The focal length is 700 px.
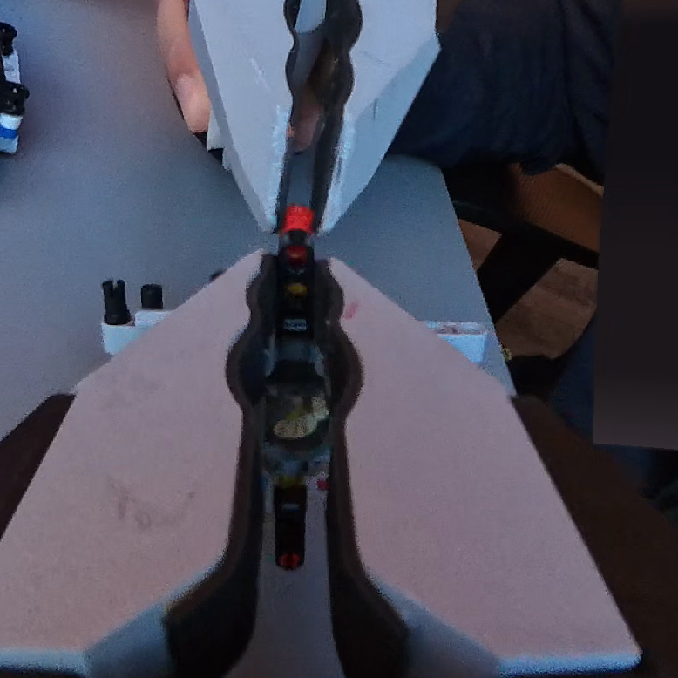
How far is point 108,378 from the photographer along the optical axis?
9.6 cm

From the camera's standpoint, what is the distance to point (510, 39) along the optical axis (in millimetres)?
381

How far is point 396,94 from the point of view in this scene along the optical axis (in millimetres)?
168

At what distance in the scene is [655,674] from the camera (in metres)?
0.065

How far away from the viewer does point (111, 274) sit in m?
0.223
